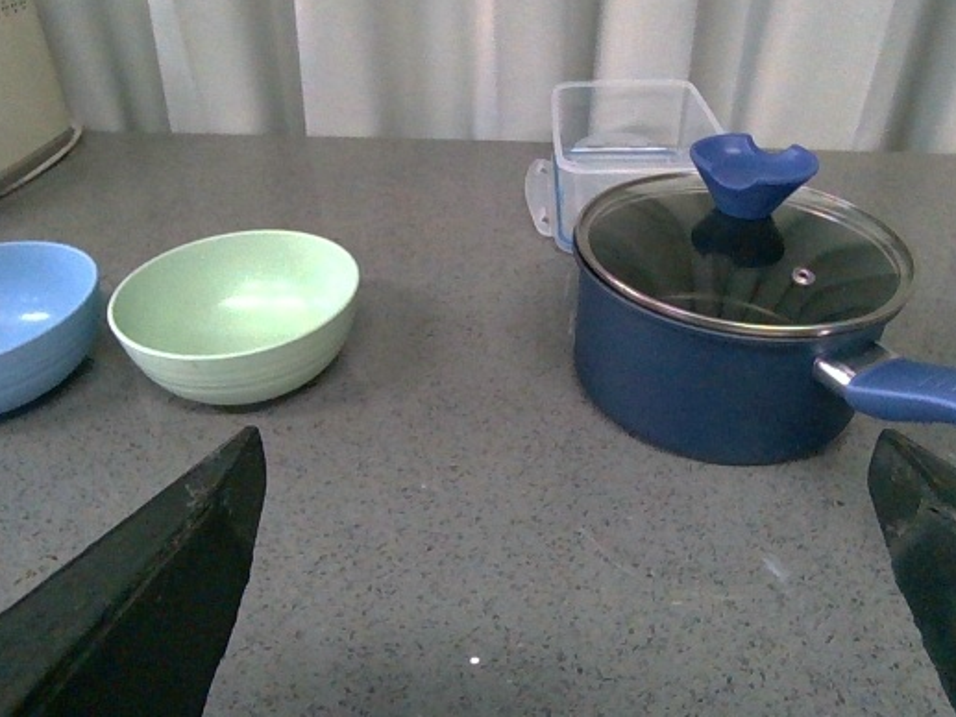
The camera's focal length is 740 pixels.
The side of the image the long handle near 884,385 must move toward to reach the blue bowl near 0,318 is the left.
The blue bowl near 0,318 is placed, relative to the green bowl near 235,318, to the left in this shot.
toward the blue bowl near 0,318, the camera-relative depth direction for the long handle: farther
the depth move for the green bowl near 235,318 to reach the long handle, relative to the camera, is closer
